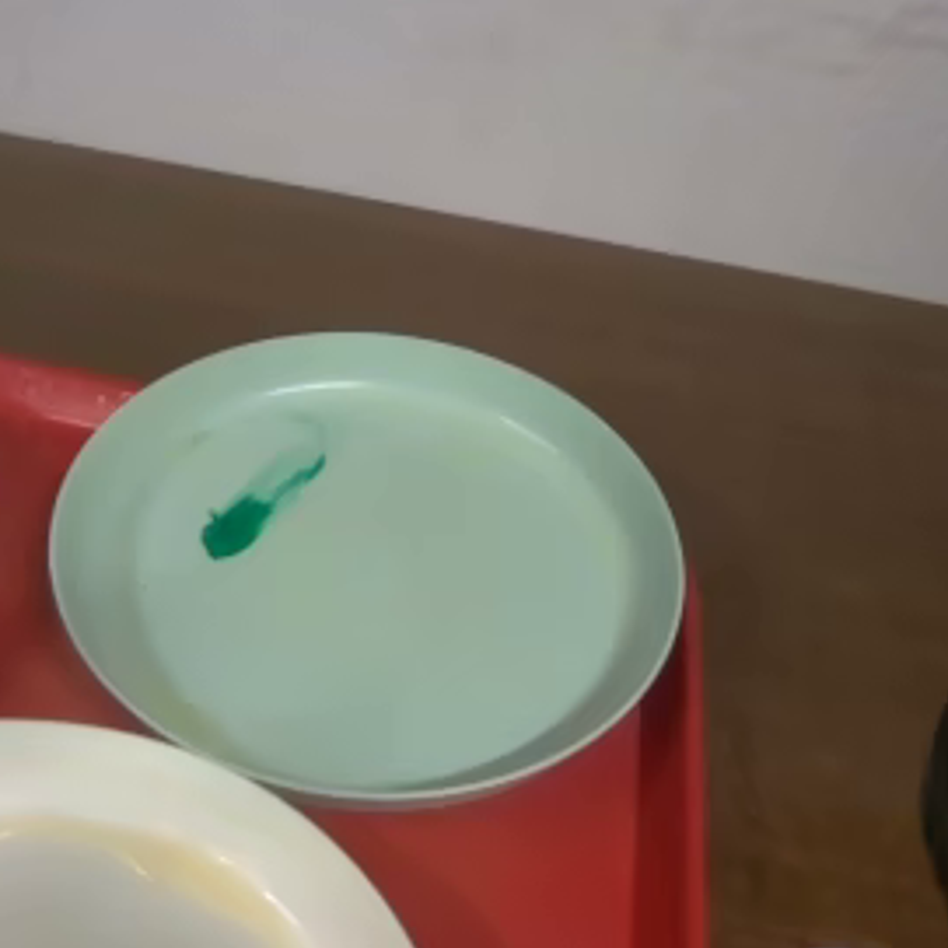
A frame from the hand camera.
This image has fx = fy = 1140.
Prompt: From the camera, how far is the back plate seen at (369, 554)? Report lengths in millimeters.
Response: 357 mm

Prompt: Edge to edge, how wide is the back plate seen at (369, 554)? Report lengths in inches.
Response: 7.4 in

